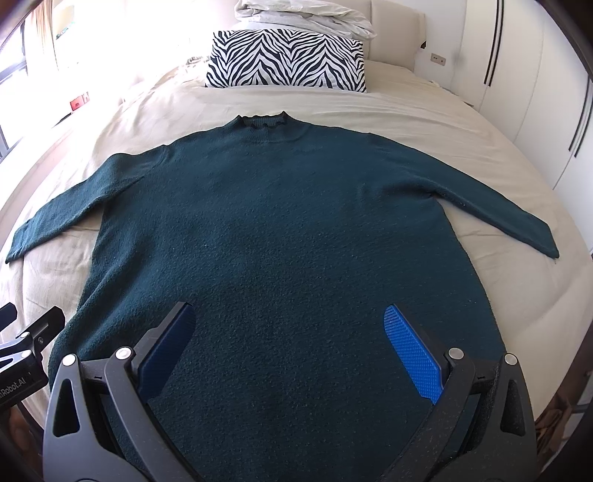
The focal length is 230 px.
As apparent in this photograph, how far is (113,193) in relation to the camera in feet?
0.875

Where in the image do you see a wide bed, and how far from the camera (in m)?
(407, 122), 0.468 m

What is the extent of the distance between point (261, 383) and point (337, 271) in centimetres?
12.4

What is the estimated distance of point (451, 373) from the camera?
50mm

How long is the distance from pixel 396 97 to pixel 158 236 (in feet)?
2.696

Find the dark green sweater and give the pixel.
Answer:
(281, 230)

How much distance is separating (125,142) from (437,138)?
0.752 m

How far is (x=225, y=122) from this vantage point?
42.8cm

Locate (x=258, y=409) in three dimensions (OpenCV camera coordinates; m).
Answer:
(-0.024, 0.129, 0.134)

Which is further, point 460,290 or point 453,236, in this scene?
point 453,236

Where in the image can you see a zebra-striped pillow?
(287,59)

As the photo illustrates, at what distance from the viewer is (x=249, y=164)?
0.318 meters

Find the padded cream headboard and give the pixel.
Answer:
(396, 29)

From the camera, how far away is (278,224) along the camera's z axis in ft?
0.809

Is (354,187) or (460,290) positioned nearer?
(460,290)

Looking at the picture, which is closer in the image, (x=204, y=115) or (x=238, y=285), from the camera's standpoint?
(x=238, y=285)

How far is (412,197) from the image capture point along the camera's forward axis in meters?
0.286

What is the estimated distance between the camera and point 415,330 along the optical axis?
7.7 centimetres

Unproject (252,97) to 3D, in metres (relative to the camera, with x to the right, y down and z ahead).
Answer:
(-0.105, -0.392, 0.551)

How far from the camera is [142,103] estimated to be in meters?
0.608

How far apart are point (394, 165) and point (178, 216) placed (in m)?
0.334
